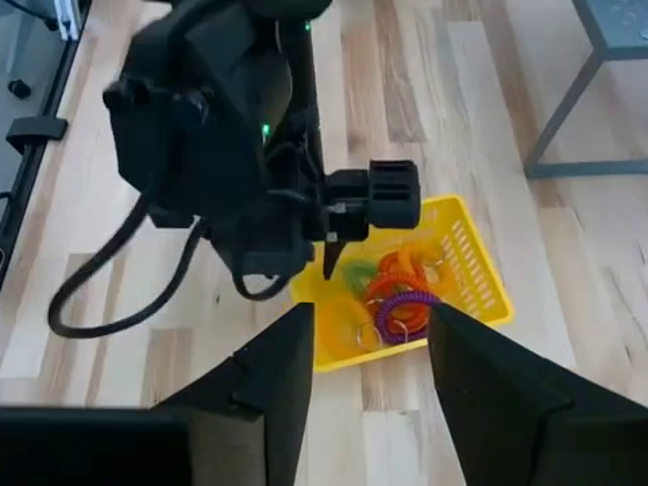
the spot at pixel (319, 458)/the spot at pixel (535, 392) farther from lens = the spot at pixel (319, 458)
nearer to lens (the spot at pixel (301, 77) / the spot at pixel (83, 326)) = the spot at pixel (301, 77)
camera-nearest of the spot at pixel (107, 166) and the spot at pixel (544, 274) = the spot at pixel (544, 274)
